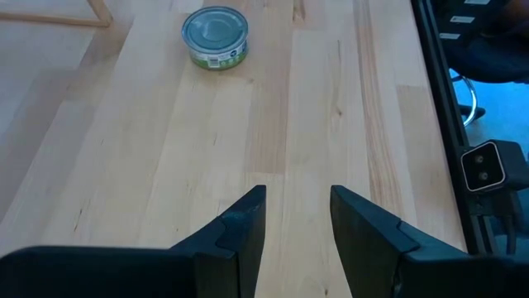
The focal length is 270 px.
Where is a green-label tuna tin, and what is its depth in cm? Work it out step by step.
Position in the image: (216, 26)
Edges: (183, 38), (245, 38)
Size in the image = 245 - 183 = 62 px
Actual size ≈ 7.7 cm
Depth = focal length · actual size / size in the image = 270 · 7.7 / 62 = 33.5 cm
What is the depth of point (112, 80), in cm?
34.0
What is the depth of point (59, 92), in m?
0.331
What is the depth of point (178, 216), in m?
0.271
